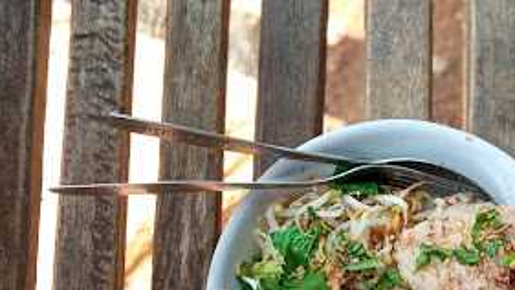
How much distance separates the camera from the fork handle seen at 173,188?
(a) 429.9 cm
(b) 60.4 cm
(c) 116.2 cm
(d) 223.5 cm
b

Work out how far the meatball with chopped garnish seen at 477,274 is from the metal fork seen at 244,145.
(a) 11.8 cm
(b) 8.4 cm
a

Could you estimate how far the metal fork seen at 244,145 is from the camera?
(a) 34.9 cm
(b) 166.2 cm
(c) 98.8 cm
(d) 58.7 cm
d

